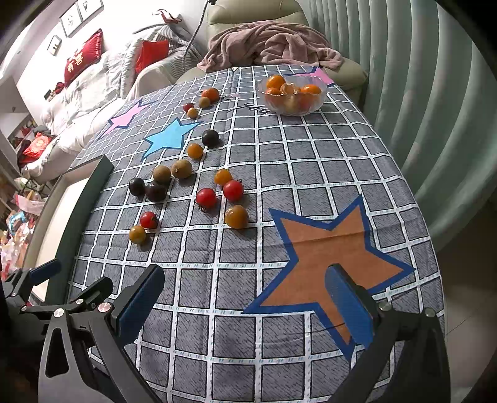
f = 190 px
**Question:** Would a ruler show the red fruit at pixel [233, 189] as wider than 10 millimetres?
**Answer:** yep

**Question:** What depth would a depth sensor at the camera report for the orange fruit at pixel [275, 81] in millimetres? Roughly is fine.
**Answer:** approx. 283 millimetres

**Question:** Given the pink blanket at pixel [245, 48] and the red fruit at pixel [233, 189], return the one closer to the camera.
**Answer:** the red fruit

